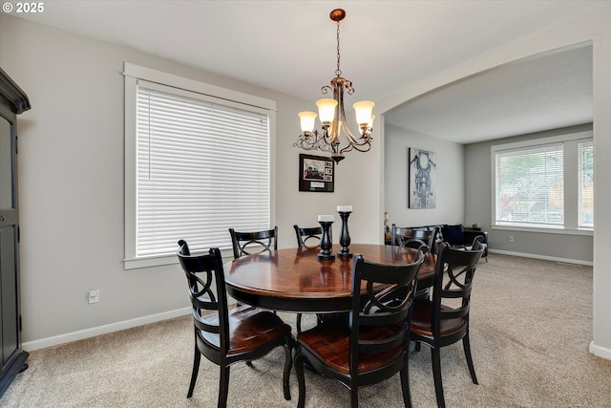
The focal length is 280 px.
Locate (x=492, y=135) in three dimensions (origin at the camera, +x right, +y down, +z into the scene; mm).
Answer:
(4097, -1509, 6051)

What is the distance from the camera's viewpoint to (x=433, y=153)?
6.13m

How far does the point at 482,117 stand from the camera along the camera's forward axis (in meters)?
4.78

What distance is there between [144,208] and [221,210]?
0.79 m

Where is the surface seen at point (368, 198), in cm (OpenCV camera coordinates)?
(94, -9, 413)

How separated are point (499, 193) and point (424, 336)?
244 inches

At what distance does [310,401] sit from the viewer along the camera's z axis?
64.4 inches

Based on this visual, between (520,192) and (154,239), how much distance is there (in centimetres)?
718

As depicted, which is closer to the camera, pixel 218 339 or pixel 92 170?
pixel 218 339

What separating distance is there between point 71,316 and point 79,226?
0.78 meters

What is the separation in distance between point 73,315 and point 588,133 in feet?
26.5

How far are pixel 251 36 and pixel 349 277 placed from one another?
221 cm

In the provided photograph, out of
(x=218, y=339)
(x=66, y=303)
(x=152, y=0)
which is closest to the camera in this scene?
(x=218, y=339)

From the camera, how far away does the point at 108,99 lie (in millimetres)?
2545

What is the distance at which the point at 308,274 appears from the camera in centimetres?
165

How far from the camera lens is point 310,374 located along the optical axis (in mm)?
1895

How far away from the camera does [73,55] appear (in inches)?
94.7

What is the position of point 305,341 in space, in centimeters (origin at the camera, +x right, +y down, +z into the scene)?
(0, 76, 151)

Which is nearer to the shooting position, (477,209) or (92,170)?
(92,170)

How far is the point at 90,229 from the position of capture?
2465 mm

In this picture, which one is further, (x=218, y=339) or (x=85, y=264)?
(x=85, y=264)

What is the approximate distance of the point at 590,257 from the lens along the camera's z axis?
509cm

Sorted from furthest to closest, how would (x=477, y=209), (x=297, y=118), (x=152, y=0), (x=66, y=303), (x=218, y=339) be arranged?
(x=477, y=209) → (x=297, y=118) → (x=66, y=303) → (x=152, y=0) → (x=218, y=339)
